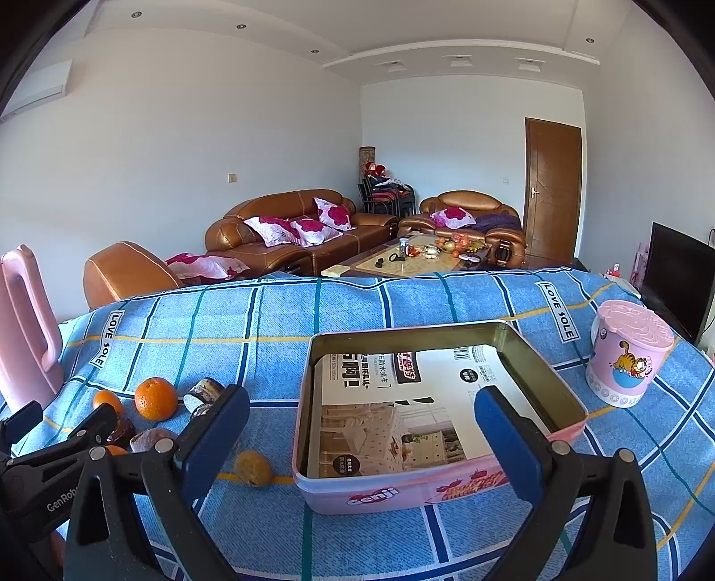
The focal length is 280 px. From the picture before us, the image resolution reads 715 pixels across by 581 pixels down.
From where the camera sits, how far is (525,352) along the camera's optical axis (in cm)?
22.3

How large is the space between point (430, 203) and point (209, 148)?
9.315 ft

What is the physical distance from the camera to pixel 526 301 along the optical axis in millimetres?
305

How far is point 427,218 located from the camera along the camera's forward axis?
10.613 feet

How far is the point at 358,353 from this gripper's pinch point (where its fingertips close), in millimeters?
138

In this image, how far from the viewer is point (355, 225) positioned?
3.166 m

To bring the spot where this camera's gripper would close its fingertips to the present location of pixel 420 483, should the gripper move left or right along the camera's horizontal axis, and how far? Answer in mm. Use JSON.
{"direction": "right", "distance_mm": 31}

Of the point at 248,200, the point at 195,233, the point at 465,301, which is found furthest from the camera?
the point at 248,200

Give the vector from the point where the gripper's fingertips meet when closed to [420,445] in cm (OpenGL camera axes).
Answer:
(4.4, -6.8, -5.6)

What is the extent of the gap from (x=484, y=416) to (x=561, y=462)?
41 mm

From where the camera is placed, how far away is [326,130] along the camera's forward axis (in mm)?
3200

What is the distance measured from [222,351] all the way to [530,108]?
4.521 meters

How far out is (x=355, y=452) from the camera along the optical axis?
184 millimetres

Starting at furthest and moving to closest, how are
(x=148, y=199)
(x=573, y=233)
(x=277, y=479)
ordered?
(x=573, y=233)
(x=148, y=199)
(x=277, y=479)

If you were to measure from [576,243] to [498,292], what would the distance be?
4.180 metres

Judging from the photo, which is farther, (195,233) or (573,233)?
(573,233)

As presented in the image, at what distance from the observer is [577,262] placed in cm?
304.8

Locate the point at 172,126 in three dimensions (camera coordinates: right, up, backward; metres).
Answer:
(-1.598, 1.538, -1.530)

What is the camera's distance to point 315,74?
105.60 inches

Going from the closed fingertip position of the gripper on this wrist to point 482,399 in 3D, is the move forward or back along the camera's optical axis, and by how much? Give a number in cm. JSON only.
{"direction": "back", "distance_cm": 3.5}

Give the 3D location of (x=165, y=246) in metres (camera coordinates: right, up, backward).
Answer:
(-1.639, 0.512, -1.839)

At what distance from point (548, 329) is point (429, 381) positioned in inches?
6.92

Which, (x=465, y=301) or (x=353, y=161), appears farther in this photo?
(x=353, y=161)

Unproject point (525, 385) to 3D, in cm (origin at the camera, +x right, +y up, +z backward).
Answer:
(15.9, -7.5, -22.3)

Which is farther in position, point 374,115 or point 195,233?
point 374,115

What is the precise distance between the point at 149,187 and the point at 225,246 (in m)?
0.881

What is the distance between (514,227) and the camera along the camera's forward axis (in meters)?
2.811
